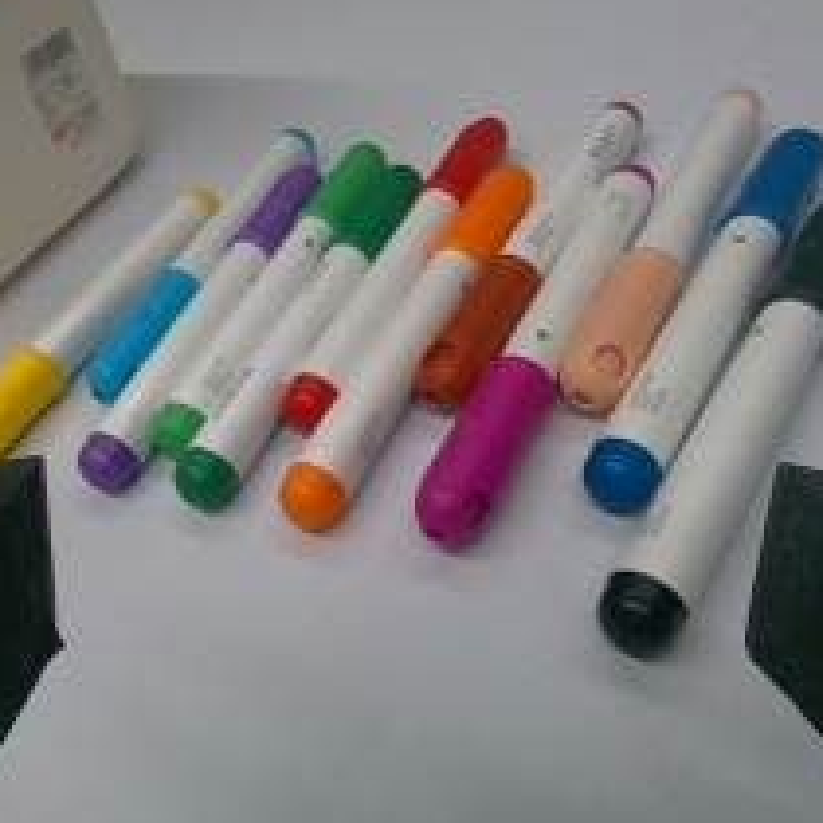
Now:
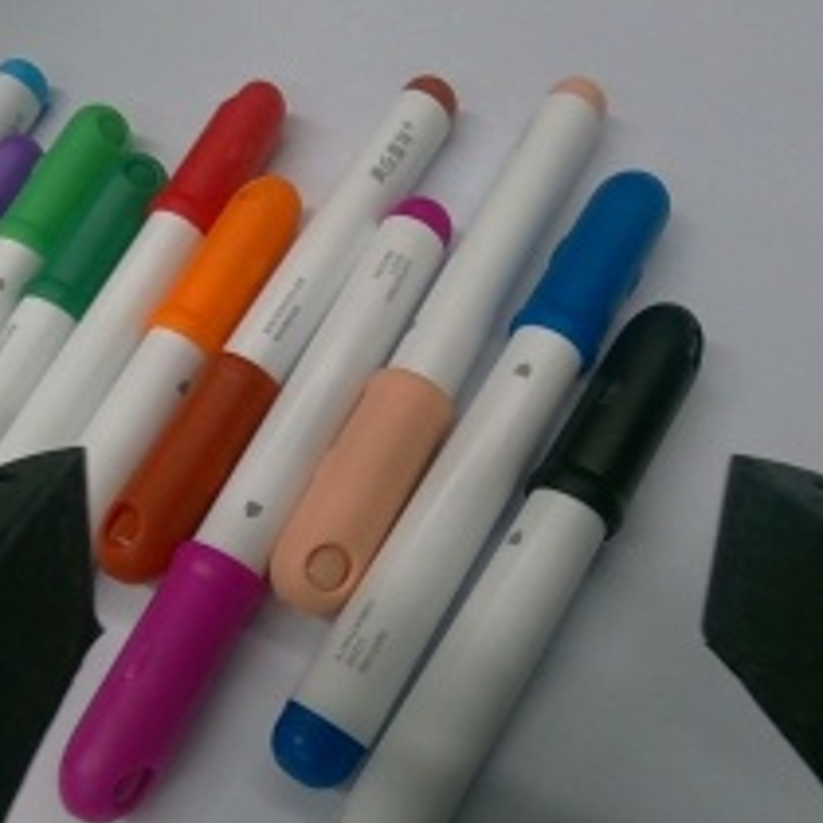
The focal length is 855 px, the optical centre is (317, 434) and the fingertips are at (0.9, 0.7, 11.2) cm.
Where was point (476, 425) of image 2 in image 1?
[709, 273]
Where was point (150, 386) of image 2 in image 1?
[443, 280]
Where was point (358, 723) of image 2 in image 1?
[657, 447]
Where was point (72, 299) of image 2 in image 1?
[369, 244]
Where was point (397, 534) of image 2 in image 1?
[661, 341]
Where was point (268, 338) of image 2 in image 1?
[531, 246]
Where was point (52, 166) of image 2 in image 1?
[338, 174]
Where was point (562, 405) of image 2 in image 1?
[773, 260]
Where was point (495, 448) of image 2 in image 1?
[728, 284]
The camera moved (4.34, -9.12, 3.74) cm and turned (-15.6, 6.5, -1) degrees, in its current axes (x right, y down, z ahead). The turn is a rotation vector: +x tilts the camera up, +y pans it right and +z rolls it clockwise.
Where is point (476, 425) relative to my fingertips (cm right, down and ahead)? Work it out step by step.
Match in image 1: (709, 273)
Lens distortion: small
Without the rotation = (709, 273) rotated by (15.6, -6.5, 1) degrees = (631, 33)
Disparity in y = 33 − 425 = -392 px
Pixels from centre = 33 − 434 = -401 px
Depth = (focal length × move down − pixels from centre × move ahead) / disparity = (855 × (-9.12) − (-401) × 3.74) / (-392) = (-7797.6 − (-1499.74)) / (-392) = -6297.86 / (-392) = 16.1 cm
Right of the camera = (x − centre x) × depth / focal length = (476 − 317) × 16.1 / 855 = 3.0 cm
Down from the camera = (y − centre y) × depth / focal length = (425 − 434) × 16.1 / 855 = -0.2 cm
Offset = (right, down, depth) − fingertips = (3.0, -0.2, 16.1) − (0.9, 0.7, 11.2) = (2.1, -0.9, 4.9) cm
Would the fingertips close on that exact spot? no
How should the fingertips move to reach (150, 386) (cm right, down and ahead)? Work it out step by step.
Match in image 1: (443, 280)
Lens distortion: small
Without the rotation = (443, 280) rotated by (15.6, -6.5, 1) degrees = (357, 25)
Disparity in y = 25 − 386 = -361 px
Pixels from centre = 25 − 434 = -409 px
Depth = (focal length × move down − pixels from centre × move ahead) / disparity = (855 × (-9.12) − (-409) × 3.74) / (-361) = (-7797.6 − (-1529.66)) / (-361) = -6267.94 / (-361) = 17.4 cm
Right of the camera = (x − centre x) × depth / focal length = (150 − 317) × 17.4 / 855 = -3.4 cm
Down from the camera = (y − centre y) × depth / focal length = (386 − 434) × 17.4 / 855 = -1.0 cm
Offset = (right, down, depth) − fingertips = (-3.4, -1.0, 17.4) − (0.9, 0.7, 11.2) = (-4.3, -1.7, 6.2) cm
Would the fingertips close on that exact spot? no
